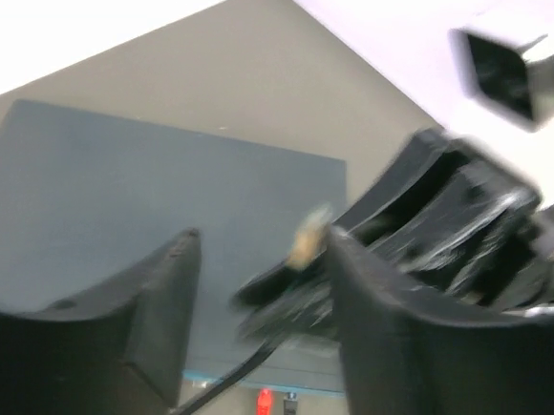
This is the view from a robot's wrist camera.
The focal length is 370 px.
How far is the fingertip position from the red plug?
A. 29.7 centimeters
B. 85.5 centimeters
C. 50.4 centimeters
A.

